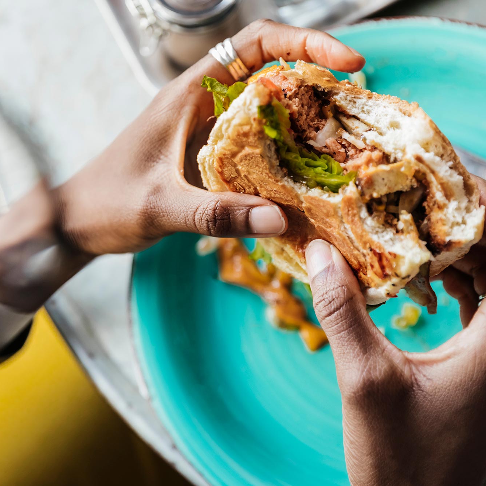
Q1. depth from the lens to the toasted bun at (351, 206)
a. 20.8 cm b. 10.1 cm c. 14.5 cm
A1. a

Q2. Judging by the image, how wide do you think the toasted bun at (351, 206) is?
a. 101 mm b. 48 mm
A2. a

